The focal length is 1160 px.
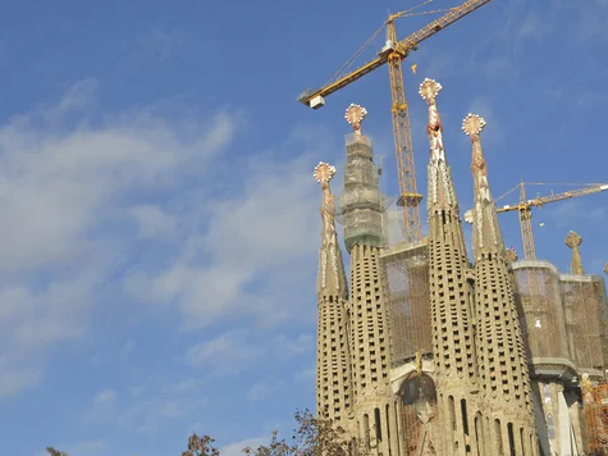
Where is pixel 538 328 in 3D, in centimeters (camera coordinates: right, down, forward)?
(1346, 578, 6681)

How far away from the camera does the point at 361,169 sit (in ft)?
224

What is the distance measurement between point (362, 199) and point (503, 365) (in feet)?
44.3

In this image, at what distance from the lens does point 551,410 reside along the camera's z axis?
216ft

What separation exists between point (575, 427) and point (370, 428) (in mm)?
13313

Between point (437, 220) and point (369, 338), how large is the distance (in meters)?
7.57

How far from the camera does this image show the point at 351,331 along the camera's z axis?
65174mm

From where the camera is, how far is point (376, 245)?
217 feet

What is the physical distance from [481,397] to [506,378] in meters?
1.59

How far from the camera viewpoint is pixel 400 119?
79.2m

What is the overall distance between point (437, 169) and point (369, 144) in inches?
226

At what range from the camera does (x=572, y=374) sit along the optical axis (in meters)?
67.1

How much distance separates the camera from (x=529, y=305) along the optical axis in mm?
67319

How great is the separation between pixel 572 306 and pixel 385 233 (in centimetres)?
1256

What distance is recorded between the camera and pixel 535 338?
66.6 m

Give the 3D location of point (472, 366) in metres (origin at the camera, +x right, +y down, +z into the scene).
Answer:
(8.73, 7.17, 59.99)

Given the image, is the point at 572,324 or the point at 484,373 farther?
the point at 572,324

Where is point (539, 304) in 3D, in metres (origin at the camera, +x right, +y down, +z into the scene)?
(13.65, 4.42, 67.39)

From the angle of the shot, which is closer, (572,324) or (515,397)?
(515,397)

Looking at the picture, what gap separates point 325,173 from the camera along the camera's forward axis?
233 feet
